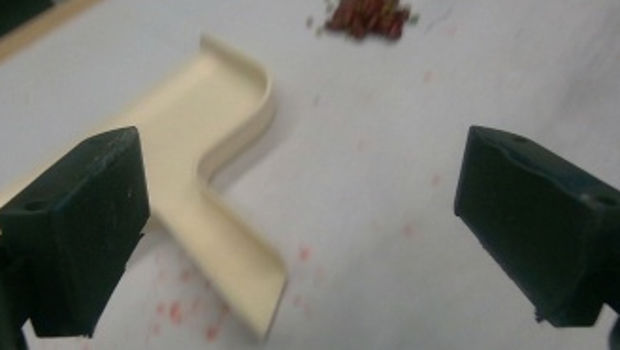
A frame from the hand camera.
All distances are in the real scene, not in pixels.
Euclidean distance the spot at pixel (x=347, y=125) to the spot at pixel (x=424, y=239): 0.078 m.
the spot at pixel (x=215, y=307) distance from the spot at pixel (x=451, y=38): 0.205 m.
camera depth of the spot at pixel (x=349, y=189): 0.200 m.
the spot at pixel (x=424, y=239) depth: 0.178 m.
the spot at pixel (x=451, y=38) depth (from camera): 0.254 m.
the spot at pixel (x=27, y=149) range from camera: 0.264 m.
the spot at pixel (x=347, y=125) rearward offset from the spot at pixel (x=215, y=307): 0.051 m.
the spot at pixel (x=27, y=149) → the spot at pixel (x=349, y=189) length: 0.222 m.
